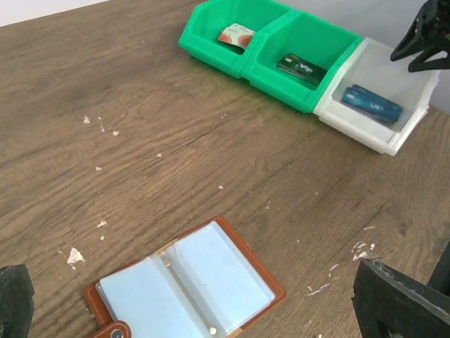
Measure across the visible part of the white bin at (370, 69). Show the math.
Physical span ≈ 12.1 cm
Edges: (337, 72), (421, 119)
Apparent span = √((421 − 337)² + (119 − 72)²) = 96 px
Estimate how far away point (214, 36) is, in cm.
63.6
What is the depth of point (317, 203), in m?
0.414
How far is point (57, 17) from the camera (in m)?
0.633
